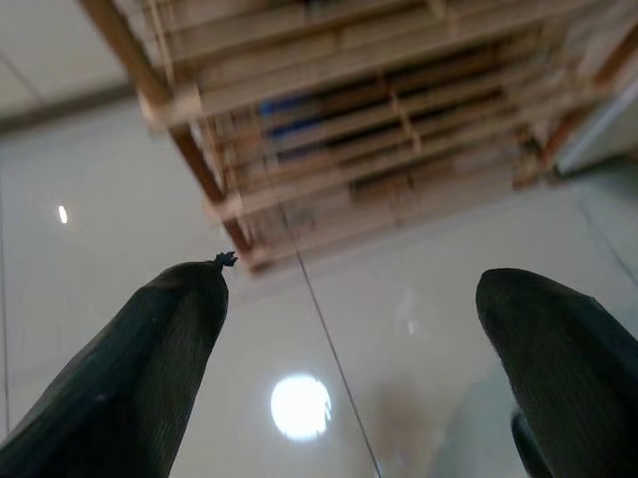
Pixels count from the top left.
Find which of pixel column 226, row 302 and pixel column 391, row 234 lies farther from the camera. pixel column 391, row 234
Is pixel column 317, row 67 nearer the camera than pixel column 534, row 188, or is it the reverse? pixel column 317, row 67
Which is farther away in this picture, pixel column 182, row 358 or pixel column 294, row 274? pixel column 294, row 274
Pixel column 34, row 179: more than 600 mm from the lens or not? yes
How far is pixel column 534, row 188 to pixel column 317, row 67? 648 mm
